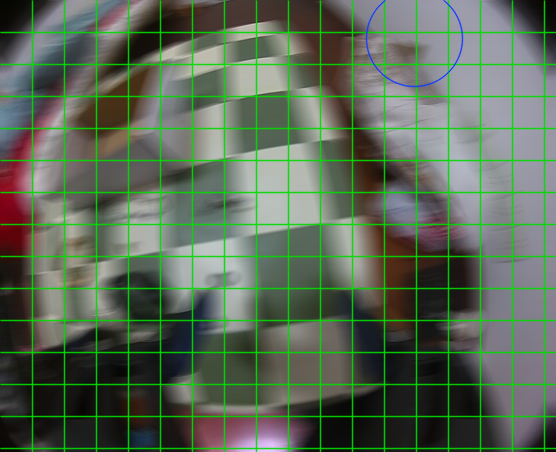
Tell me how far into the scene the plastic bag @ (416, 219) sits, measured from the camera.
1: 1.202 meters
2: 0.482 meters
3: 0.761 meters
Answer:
2: 0.482 meters
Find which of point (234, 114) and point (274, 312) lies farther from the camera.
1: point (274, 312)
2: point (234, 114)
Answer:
2: point (234, 114)
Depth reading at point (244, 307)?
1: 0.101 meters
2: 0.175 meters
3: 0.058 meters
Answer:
2: 0.175 meters
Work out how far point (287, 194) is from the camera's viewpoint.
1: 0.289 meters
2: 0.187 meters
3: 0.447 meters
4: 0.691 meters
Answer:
2: 0.187 meters
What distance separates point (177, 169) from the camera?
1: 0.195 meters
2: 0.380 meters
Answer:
1: 0.195 meters
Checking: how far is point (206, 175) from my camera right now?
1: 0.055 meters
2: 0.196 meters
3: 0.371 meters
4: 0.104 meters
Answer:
2: 0.196 meters
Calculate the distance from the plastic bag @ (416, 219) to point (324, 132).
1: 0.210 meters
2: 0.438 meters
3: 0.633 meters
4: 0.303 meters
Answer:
2: 0.438 meters
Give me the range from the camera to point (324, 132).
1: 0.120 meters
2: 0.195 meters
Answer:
2: 0.195 meters
